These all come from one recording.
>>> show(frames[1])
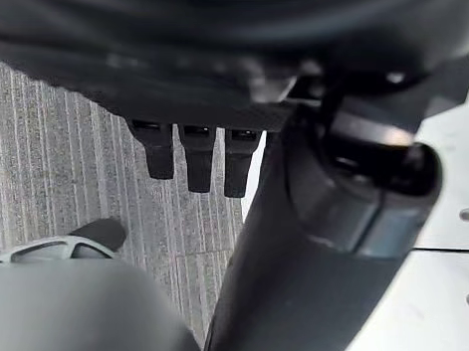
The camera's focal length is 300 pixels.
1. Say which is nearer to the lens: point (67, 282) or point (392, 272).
point (392, 272)
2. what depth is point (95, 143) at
about 0.584 m
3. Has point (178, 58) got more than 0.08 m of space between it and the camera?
no
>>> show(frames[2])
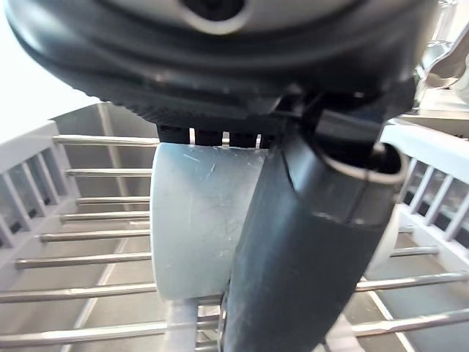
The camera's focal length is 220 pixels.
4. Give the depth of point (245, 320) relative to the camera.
about 0.073 m
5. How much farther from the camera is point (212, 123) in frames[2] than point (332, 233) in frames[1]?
0.035 m
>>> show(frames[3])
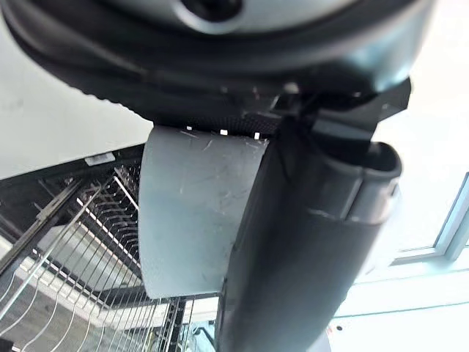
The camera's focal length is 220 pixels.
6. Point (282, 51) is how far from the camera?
about 0.044 m
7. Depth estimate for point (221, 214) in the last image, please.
about 0.095 m
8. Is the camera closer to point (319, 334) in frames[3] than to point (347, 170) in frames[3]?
no
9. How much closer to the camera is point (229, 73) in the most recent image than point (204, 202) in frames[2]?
0.042 m
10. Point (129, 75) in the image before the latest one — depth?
about 0.050 m
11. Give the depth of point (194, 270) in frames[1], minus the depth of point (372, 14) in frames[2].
0.564 m
